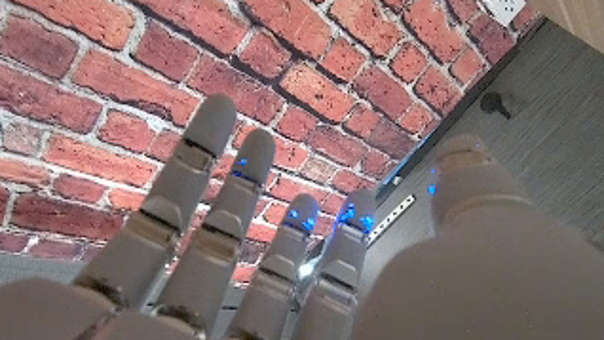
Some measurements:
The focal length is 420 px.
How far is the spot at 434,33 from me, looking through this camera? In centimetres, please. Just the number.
86.7
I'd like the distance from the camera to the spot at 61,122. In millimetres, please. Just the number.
619
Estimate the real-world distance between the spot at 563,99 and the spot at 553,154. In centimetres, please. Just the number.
20.0
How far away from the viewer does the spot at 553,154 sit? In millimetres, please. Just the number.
1756
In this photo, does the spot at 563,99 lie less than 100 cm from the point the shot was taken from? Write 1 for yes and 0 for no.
0
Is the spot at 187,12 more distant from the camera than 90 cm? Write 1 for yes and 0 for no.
0
